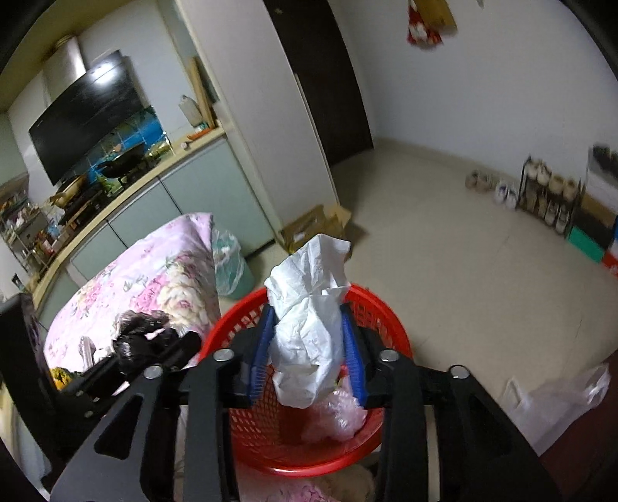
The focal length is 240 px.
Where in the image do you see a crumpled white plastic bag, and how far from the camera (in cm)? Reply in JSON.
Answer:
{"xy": [309, 331], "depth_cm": 10.2}

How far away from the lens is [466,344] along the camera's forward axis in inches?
26.85

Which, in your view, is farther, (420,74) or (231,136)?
(420,74)

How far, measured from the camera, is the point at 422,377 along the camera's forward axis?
6.7 cm

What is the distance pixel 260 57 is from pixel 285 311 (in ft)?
3.153

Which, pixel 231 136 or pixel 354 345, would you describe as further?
pixel 231 136

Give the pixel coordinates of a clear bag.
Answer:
[557, 398]

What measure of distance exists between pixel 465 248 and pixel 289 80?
3.589 ft

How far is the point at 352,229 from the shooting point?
1.337 meters

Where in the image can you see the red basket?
(293, 451)

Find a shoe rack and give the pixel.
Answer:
[548, 193]

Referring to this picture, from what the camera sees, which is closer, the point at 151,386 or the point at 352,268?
the point at 151,386

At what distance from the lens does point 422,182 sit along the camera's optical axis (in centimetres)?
145.3

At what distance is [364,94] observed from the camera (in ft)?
5.902

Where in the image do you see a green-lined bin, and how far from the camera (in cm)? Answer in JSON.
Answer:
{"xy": [231, 267], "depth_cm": 107.8}

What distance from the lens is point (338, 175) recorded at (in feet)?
6.154

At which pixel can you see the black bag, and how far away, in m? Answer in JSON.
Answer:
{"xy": [136, 343], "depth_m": 0.122}

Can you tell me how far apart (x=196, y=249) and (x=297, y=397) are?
1.261 ft

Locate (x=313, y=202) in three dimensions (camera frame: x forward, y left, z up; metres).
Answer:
(1.114, -0.033, 0.242)

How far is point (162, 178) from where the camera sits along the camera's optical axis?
935 mm

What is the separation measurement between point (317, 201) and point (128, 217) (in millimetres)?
956

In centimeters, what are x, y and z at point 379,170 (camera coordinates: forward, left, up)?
(174.5, -57.5, 65.8)

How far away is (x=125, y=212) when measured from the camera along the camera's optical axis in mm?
901
